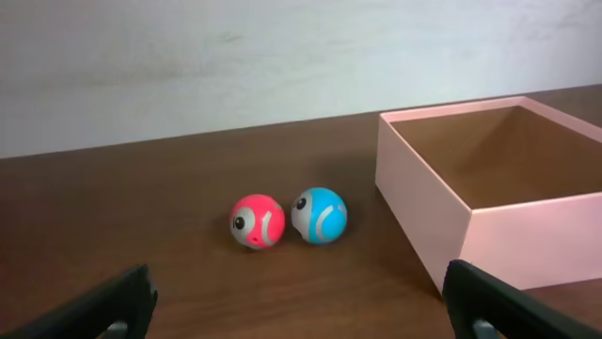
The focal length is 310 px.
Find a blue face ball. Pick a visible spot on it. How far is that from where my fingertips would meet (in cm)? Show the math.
Where the fingertips would meet: at (299, 278), depth ~ 9.5 cm
Blue face ball: at (318, 213), depth ~ 30.2 cm
Forward = object depth - fingertip depth = 30.2 - 9.5 = 20.7 cm
Right of the fingertips ~ 1.7 cm
Down from the fingertips ~ 0.8 cm
Distance = sqrt(forward**2 + right**2 + down**2) = sqrt(20.7**2 + 1.7**2 + 0.8**2) = 20.8 cm
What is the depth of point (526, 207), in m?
0.21
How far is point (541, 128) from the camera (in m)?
0.35
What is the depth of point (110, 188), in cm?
46.8
